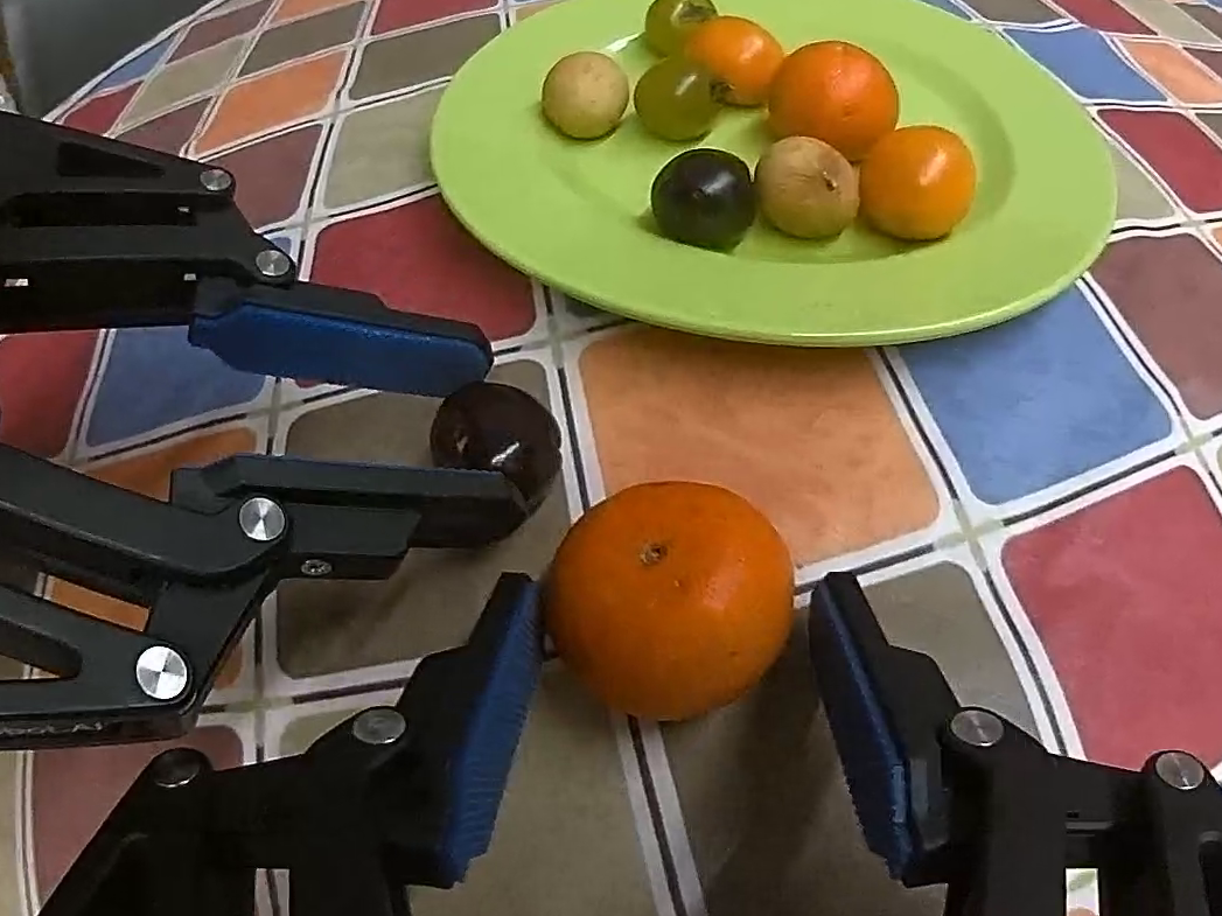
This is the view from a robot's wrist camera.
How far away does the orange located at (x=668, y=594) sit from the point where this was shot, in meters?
about 0.101 meters
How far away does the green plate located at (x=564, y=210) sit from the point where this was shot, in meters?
about 0.182 meters
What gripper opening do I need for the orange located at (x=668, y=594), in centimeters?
about 3.8 centimeters
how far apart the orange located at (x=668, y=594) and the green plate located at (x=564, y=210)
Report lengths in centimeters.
about 11.6 centimeters
